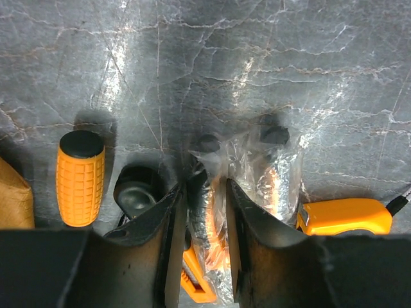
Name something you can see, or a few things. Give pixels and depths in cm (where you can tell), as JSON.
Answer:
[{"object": "orange handle", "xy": [80, 180], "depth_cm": 11.5}, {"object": "clear plastic packet", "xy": [250, 173]}]

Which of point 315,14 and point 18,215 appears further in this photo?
point 18,215

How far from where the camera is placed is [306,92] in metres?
0.12

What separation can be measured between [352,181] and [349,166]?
0.01 meters

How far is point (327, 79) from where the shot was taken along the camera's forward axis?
0.394ft

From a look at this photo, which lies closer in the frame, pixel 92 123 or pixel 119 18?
pixel 119 18

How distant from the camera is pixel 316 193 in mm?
166

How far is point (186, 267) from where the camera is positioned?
0.608 feet

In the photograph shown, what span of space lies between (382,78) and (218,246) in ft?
0.43

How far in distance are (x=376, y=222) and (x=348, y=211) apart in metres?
0.02

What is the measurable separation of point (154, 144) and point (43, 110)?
0.05 metres

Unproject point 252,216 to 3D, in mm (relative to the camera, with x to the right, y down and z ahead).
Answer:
(16, 23, 92)

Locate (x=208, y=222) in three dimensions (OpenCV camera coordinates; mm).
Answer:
(0, 40, 149)

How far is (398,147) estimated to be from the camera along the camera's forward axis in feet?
0.49

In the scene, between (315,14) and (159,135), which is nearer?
(315,14)

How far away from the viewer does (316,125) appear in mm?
135

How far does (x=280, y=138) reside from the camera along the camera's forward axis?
13.0 cm

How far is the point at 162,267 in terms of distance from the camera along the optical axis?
7.3cm
